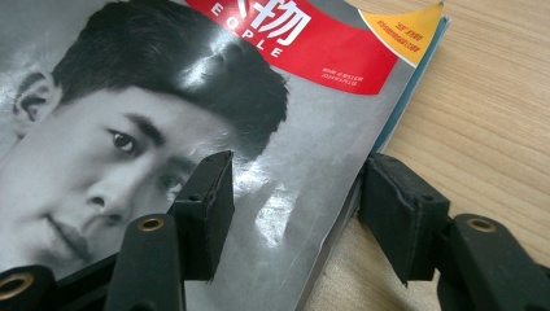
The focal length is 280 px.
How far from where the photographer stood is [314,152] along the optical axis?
9.8cm

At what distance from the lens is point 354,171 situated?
90 millimetres

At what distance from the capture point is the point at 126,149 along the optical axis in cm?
10.5

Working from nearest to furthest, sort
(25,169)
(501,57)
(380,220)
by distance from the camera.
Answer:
(380,220), (25,169), (501,57)

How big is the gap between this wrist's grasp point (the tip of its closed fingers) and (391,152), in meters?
0.043

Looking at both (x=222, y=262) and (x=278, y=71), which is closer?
(x=222, y=262)

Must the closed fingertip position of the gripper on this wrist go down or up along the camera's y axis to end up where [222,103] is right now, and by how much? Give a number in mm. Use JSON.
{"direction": "up", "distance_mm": 28}

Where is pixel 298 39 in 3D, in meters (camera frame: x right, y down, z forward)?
(0.013, -0.061, 0.148)

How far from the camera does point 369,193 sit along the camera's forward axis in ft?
0.277

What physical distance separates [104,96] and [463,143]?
16.7cm

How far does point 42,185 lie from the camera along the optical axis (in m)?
0.116

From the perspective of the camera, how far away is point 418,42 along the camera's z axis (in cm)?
13.2

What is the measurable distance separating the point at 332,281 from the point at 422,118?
84 mm

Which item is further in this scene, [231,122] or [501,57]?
[501,57]

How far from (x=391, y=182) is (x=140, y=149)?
0.086 metres

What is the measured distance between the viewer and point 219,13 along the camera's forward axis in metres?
0.152

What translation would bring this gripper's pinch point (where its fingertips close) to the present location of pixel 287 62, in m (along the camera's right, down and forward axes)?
(-0.002, -0.054, 0.031)

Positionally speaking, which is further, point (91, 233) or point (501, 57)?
point (501, 57)

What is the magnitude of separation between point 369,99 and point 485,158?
54mm

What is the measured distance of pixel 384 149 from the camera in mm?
117

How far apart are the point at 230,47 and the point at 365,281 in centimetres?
12.5

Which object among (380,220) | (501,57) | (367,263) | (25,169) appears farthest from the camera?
(501,57)

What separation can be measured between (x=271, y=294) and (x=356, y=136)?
2.26 inches

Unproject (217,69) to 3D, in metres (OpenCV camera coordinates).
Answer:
(-0.027, -0.041, 0.135)

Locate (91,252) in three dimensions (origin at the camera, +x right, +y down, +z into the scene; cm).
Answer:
(-6.0, 3.2, 9.2)

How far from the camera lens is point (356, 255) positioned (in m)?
0.100

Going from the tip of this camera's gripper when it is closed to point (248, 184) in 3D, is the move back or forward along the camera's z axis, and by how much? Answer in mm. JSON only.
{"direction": "back", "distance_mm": 18}
